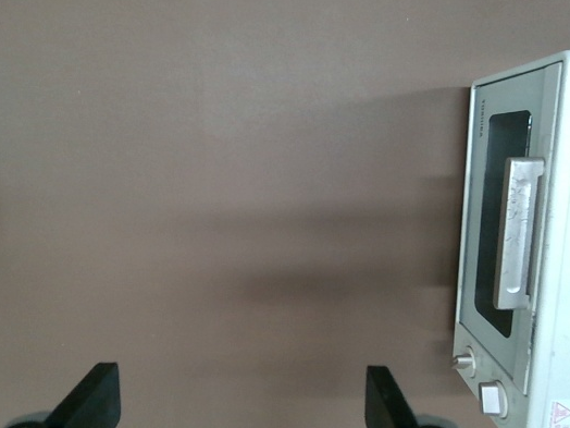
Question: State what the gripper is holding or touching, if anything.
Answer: The gripper isn't holding anything, and its jaws are open and apart.

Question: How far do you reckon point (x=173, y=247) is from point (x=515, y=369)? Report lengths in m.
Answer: 0.42

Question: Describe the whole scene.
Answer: A plain brownish surface fills most of the view, with soft shadows across it. At the right is a pale toy-like oven with a dark window, a handle and knobs, and two dark gripper fingers poke in at the bottom edge.

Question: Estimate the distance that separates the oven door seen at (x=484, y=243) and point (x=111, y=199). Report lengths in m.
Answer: 0.47

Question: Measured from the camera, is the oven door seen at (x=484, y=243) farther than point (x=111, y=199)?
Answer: no

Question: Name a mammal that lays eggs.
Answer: The platypus

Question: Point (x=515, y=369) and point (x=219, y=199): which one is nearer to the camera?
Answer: point (x=515, y=369)

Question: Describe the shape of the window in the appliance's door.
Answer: It is a long rectangle with rounded corners.

